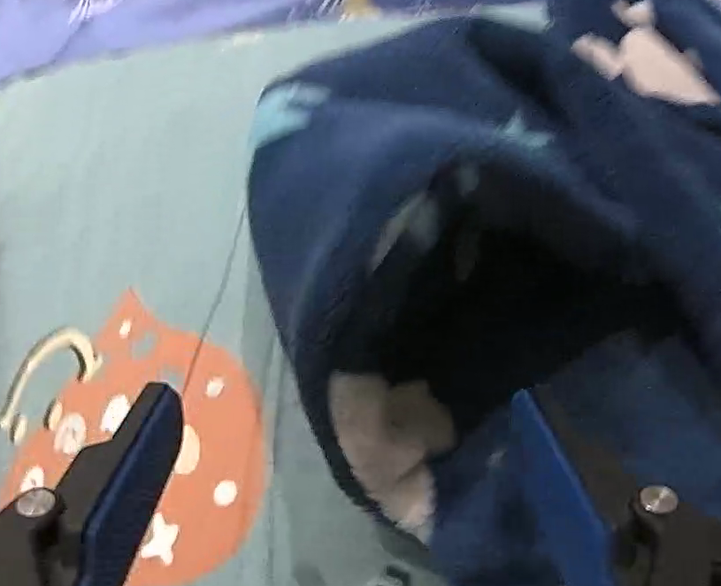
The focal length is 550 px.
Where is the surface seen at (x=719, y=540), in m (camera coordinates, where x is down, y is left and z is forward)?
(0.039, -0.056, 0.065)

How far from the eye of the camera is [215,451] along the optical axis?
0.17 meters

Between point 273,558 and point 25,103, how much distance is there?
40.8cm

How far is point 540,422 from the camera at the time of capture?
0.10 metres

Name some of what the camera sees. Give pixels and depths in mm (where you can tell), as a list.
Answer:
- teal bedspread (120,191): 272 mm
- navy fleece garment (676,227)

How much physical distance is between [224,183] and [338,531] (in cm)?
17.3

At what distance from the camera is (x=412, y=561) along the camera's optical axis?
0.13m

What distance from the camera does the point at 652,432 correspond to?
0.442ft

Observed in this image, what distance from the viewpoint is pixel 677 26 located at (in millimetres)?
273

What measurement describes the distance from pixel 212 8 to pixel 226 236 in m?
0.39

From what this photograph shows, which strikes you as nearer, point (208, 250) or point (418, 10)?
point (208, 250)

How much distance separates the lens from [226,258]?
21.7 centimetres

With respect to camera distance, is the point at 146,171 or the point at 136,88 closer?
the point at 146,171

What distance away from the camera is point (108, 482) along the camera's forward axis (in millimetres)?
78

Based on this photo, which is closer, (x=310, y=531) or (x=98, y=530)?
(x=98, y=530)

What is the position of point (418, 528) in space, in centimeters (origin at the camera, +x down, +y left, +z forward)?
(6.0, -1.5, 12.8)

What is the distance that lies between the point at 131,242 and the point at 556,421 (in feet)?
0.70

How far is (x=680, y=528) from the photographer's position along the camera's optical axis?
6.6 cm
